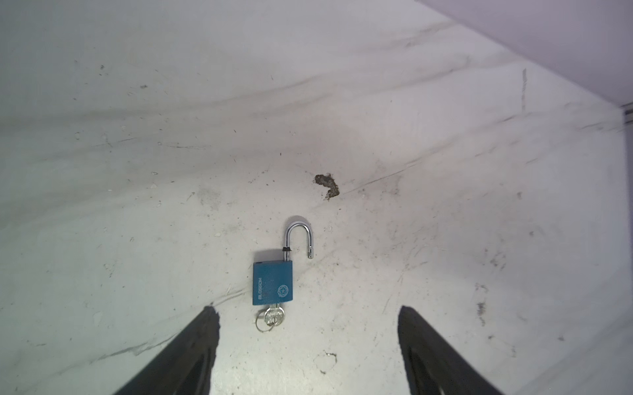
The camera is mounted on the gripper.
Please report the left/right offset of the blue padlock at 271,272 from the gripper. Left by 3.5 centimetres
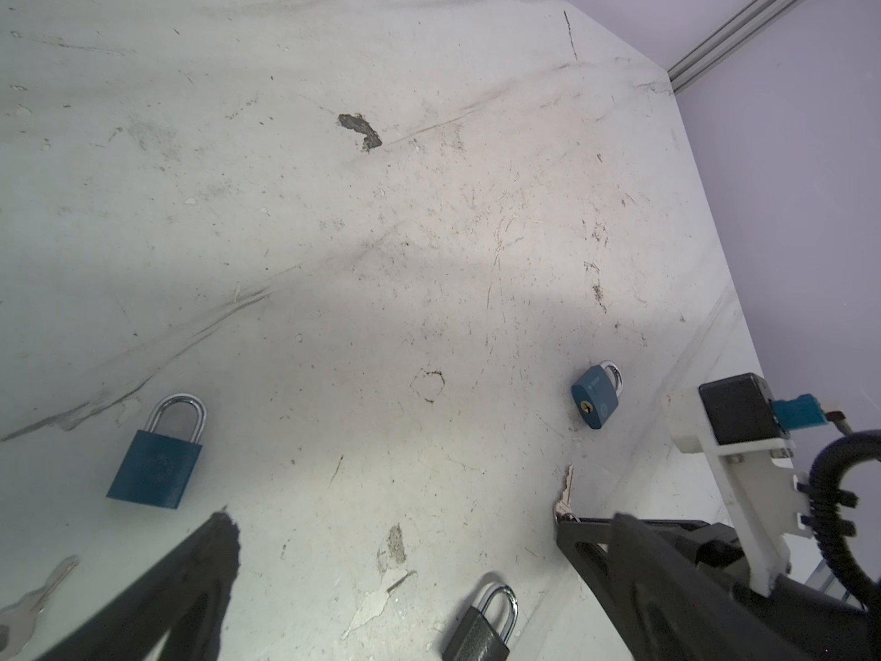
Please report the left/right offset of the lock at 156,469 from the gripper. Left by 10.8 centimetres
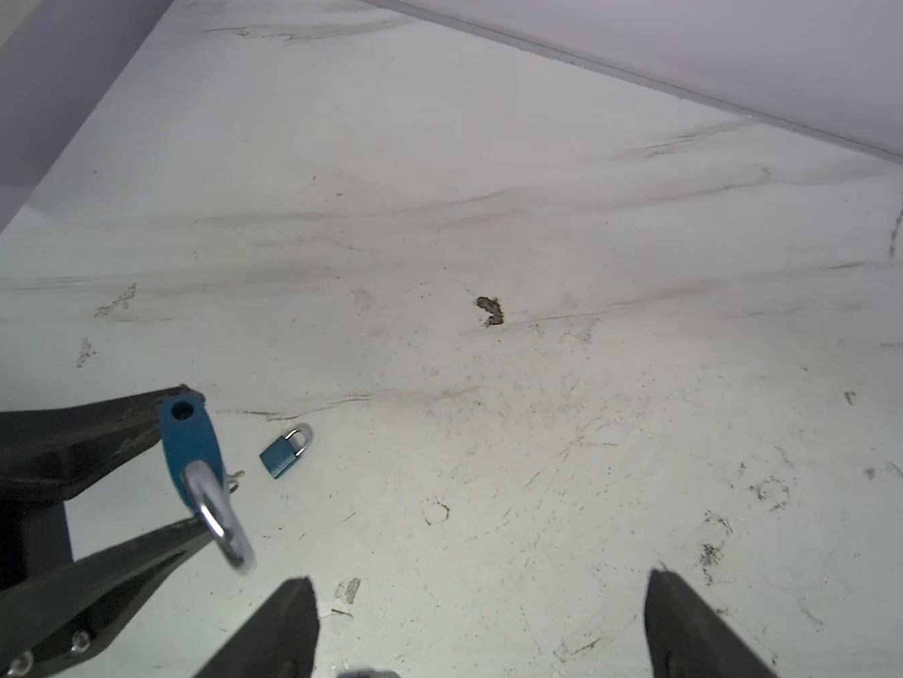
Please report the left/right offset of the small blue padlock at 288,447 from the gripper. Left by 15.6 centimetres
